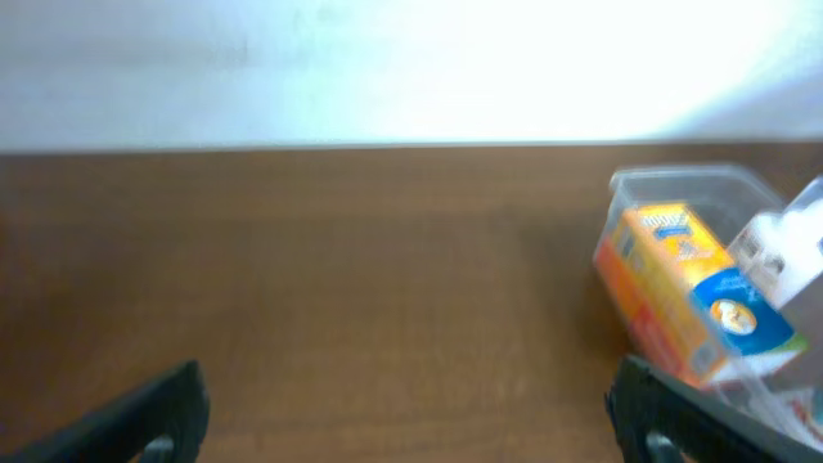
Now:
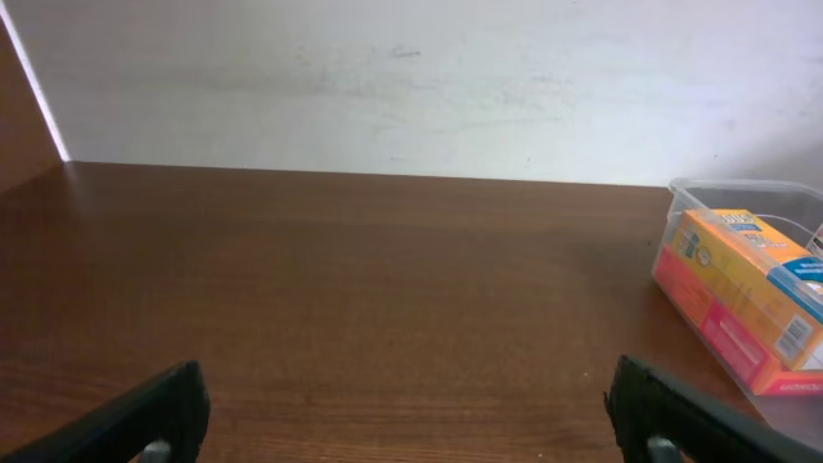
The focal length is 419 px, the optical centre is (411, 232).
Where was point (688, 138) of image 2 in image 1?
[642, 93]
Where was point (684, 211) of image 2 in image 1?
[623, 210]
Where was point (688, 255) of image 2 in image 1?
[624, 255]
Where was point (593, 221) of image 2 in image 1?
[542, 195]
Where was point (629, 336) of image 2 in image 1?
[564, 336]
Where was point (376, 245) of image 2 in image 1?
[320, 243]
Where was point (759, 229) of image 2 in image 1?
[690, 232]
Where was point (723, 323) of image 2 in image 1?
[649, 327]
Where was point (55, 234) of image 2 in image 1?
out of view
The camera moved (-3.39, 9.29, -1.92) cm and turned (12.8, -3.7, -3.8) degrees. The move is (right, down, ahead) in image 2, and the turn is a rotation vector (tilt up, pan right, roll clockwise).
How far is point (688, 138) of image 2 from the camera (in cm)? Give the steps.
In image 1: (642, 93)
Lens distortion: small
Corrected for the turn = (642, 93) rotated by (-12.8, 3.7, 3.8) degrees = (673, 204)
Parallax in y = 204 - 138 = 66 px
Pixels from centre = 204 - 232 = -28 px
Depth = (focal length * move down - pixels from centre * move ahead) / parallax = (419 * 9.29 - (-28) * (-1.92)) / 66 = (3892.51 - 53.76) / 66 = 3838.75 / 66 = 58.2 cm
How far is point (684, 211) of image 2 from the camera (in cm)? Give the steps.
In image 1: (623, 210)
Lens distortion: small
Corrected for the turn = (623, 210) rotated by (-12.8, 3.7, 3.8) degrees = (660, 321)
Parallax in y = 321 - 211 = 110 px
Pixels from centre = 321 - 232 = 89 px
Depth = (focal length * move down - pixels from centre * move ahead) / parallax = (419 * 9.29 - 89 * (-1.92)) / 110 = (3892.51 - (-170.88)) / 110 = 4063.39 / 110 = 36.9 cm
